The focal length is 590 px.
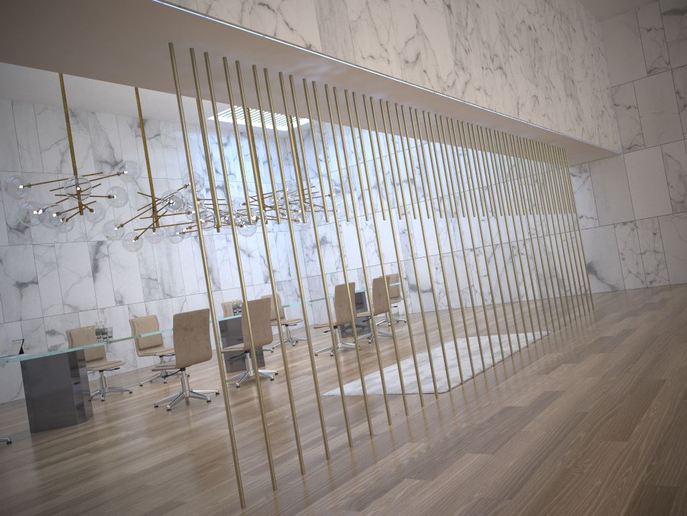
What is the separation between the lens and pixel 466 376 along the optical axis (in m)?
5.40

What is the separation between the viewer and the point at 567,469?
2851mm

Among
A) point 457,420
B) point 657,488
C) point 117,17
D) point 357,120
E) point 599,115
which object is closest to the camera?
point 657,488

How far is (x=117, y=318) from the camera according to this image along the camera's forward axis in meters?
11.2

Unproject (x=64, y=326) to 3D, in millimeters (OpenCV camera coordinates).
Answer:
(-4843, 1183, 10337)

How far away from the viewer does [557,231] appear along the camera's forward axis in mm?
11806

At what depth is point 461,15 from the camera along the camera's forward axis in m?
5.72

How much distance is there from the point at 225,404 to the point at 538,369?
323 cm

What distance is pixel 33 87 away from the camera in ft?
32.1

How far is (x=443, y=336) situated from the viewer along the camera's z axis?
28.6 feet

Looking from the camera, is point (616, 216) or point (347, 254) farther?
point (347, 254)

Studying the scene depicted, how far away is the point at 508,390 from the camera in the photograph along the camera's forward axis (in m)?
4.68

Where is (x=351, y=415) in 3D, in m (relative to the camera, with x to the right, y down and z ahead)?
(0.07, 1.24, 4.70)

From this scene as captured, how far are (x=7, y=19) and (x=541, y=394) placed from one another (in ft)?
13.1

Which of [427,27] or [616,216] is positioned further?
[616,216]

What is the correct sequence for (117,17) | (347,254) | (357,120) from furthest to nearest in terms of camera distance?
(347,254), (357,120), (117,17)

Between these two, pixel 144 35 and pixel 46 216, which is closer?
pixel 144 35

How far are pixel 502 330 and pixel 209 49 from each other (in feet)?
20.2

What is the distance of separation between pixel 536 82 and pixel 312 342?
19.6ft

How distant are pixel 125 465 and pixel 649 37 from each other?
10.9m

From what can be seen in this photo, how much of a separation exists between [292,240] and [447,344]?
4505 millimetres

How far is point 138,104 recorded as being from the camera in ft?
26.3

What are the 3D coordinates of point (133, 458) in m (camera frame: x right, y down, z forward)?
(-1.58, 1.50, 4.47)
